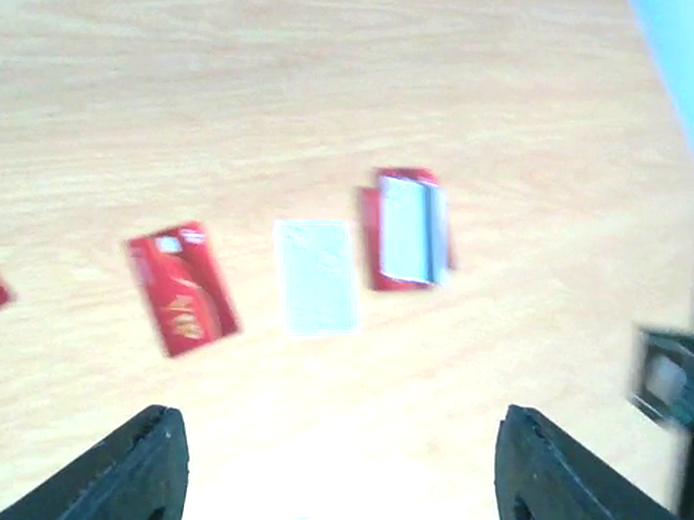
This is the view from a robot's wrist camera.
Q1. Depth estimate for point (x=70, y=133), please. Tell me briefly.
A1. Point (x=70, y=133) sits about 38.3 cm away.

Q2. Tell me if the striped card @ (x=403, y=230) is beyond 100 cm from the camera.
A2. no

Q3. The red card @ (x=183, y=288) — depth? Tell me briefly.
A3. It's roughly 39.0 cm from the lens.

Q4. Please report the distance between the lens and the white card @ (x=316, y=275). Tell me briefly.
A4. Somewhere near 43.3 cm.

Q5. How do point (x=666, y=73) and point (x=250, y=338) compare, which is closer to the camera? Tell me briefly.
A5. Point (x=250, y=338) is nearer.

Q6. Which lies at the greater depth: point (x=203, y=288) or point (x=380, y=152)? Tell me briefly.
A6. Probably point (x=380, y=152).

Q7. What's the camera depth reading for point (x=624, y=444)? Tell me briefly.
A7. The depth is 51.8 cm.

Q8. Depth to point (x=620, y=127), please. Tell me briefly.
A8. Looks like 62.9 cm.

